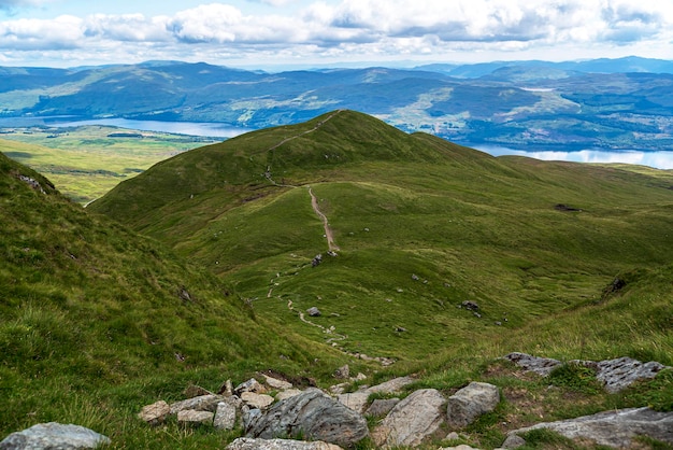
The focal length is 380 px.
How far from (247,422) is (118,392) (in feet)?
16.6

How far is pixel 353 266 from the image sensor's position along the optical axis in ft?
222

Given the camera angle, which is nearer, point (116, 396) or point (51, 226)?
point (116, 396)

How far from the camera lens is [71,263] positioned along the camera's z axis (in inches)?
843

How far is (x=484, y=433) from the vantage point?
1094cm

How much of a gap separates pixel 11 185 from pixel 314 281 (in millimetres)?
40624

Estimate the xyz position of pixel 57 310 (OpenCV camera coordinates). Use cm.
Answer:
(-1238, 379, 1680)

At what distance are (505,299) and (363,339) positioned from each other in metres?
38.4

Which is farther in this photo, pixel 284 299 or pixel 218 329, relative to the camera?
pixel 284 299

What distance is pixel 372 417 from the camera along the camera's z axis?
517 inches

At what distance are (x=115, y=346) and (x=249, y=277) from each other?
49769 mm

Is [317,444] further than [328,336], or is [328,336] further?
[328,336]

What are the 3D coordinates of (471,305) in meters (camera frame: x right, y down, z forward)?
(22.07, 13.10, 61.94)

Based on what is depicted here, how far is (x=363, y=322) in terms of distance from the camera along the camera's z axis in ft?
157

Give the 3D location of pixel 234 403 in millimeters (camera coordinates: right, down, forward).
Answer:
(-3689, 6461, 13750)

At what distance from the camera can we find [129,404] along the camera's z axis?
1254cm

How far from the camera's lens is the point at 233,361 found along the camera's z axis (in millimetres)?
21547

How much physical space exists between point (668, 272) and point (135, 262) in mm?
42071

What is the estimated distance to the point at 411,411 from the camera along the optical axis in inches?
498

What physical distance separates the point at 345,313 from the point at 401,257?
87.3 feet

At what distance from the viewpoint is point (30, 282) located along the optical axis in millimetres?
17891

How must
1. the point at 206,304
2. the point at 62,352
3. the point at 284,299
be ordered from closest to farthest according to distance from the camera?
the point at 62,352
the point at 206,304
the point at 284,299

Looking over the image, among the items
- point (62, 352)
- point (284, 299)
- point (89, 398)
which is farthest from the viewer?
point (284, 299)
